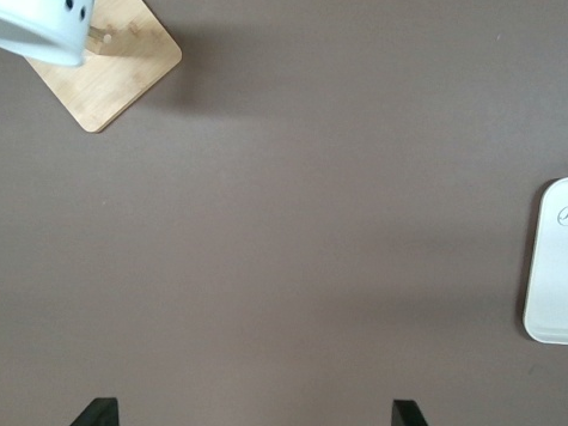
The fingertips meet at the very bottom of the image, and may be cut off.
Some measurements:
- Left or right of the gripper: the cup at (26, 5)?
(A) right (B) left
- B
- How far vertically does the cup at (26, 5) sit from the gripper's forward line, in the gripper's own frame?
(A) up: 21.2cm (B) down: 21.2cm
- A
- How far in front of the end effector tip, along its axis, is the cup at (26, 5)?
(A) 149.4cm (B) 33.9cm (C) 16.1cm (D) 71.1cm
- C
